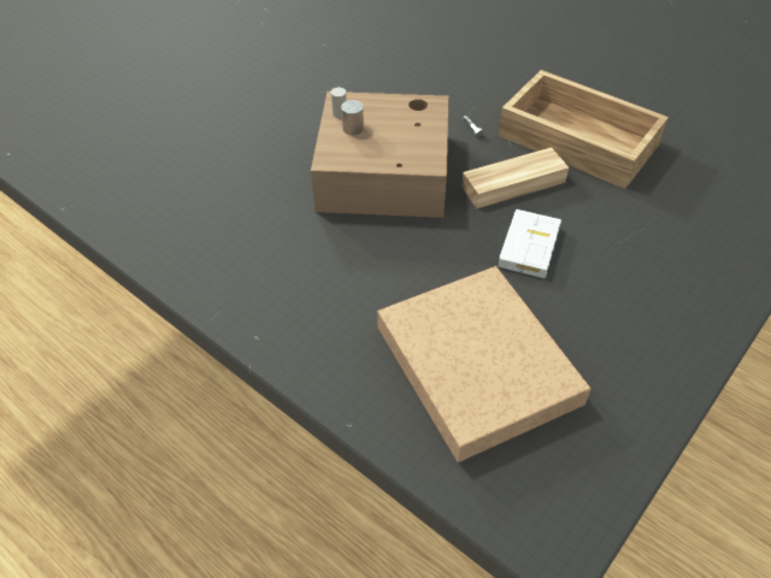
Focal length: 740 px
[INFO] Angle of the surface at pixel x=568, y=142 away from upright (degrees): 0
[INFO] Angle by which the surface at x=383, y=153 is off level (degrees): 0
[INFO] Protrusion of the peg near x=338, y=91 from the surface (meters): 0.026
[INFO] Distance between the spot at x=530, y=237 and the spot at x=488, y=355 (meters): 0.153
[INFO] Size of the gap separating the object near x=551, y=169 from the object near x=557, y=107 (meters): 0.008
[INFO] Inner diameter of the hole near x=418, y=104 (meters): 0.020
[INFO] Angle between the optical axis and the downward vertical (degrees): 40
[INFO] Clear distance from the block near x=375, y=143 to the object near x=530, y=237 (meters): 0.066
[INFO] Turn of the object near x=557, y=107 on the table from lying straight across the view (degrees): 36
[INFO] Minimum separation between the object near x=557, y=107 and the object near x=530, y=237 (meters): 0.090
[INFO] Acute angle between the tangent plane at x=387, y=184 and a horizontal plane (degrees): 90
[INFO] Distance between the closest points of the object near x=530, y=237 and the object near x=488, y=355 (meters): 0.022
